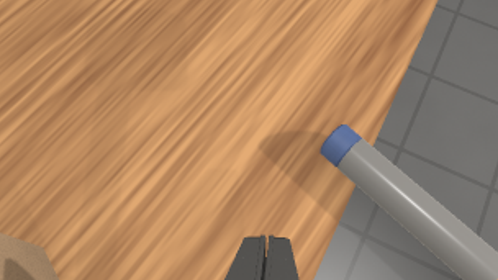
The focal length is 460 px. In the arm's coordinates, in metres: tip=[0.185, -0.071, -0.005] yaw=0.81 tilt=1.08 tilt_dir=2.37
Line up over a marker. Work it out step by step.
Marker: at (426, 219)
Spot straight below the gripper: (275, 274)
Offset right in the picture ≈ 0.063 m
Offset up in the picture ≈ 0.023 m
Picture right, in the arm's axes = (cos(yaw), sin(yaw)) = (cos(0.81), sin(0.81)) = (0.689, 0.724)
Picture up, in the arm's axes = (-sin(yaw), cos(yaw)) = (-0.724, 0.689)
Move = offset right · picture right + offset up · picture up = 0.063 · (0.689, 0.724) + 0.023 · (-0.724, 0.689) = (0.027, 0.061) m
Goal = tip + move = (0.185, -0.071) + (0.027, 0.061) = (0.212, -0.010) m
Length of the move = √(0.027² + 0.061²) = 0.067 m
Lined up to begin with (within 0.02 m)? 0.067 ≥ 0.02, so no
